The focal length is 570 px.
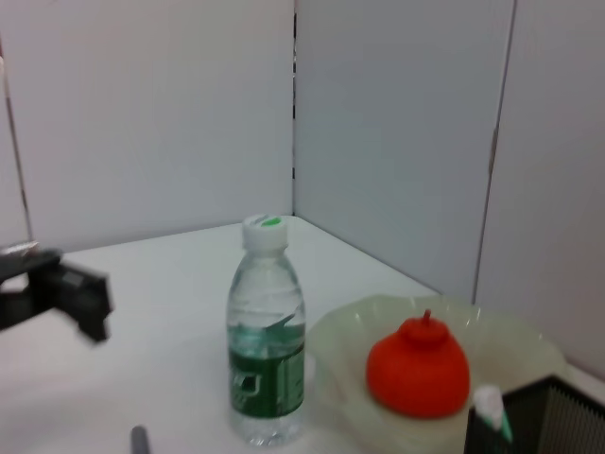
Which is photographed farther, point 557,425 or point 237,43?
point 237,43

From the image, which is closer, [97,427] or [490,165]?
[97,427]

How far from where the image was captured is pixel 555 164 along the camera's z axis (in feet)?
1.774

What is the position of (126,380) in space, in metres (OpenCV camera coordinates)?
(-0.168, 0.140, 0.532)

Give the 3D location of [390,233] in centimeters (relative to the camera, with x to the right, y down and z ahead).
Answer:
(11.0, 0.6, 77.1)

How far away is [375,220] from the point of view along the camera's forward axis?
79.5 centimetres

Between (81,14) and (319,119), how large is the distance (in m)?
0.347

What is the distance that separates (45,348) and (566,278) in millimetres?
517

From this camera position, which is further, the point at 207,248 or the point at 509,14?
the point at 207,248

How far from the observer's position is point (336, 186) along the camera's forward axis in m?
0.866

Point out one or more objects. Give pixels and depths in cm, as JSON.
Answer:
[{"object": "bottle", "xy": [267, 345], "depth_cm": 41.9}]

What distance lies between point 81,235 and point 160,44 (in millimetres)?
287

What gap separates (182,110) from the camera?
2.719 feet

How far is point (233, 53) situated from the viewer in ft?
2.742

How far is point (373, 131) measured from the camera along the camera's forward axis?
76.1cm

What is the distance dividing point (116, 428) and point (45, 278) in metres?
0.145

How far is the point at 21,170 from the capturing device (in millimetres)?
748

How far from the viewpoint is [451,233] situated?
673 mm
